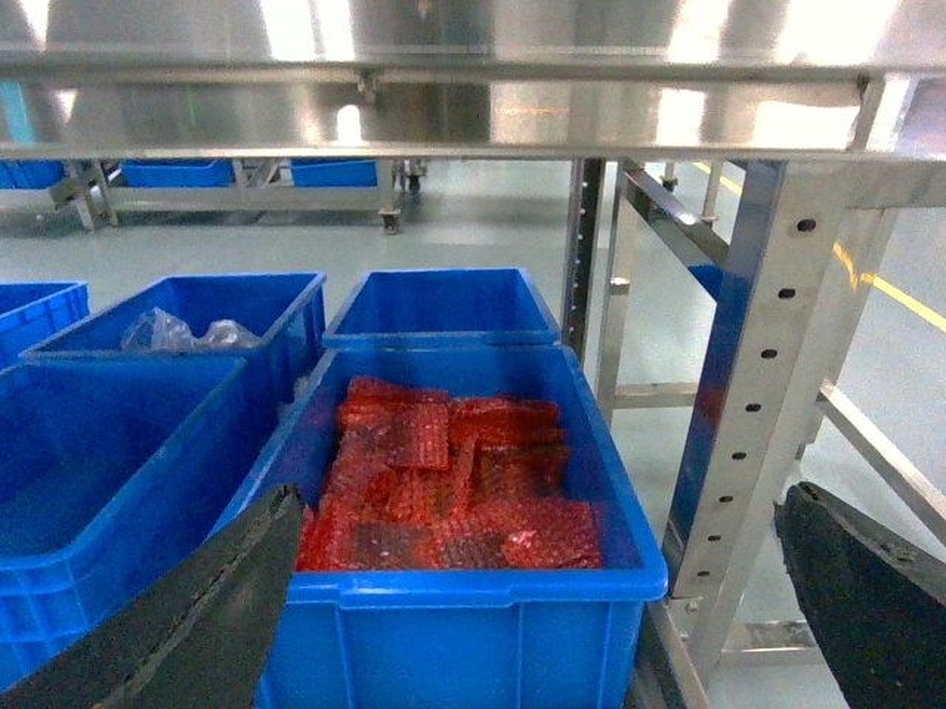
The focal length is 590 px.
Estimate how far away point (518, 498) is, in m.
0.67
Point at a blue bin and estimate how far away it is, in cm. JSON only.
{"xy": [411, 302], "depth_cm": 128.7}
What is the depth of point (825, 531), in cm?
8.8
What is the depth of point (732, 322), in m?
0.45
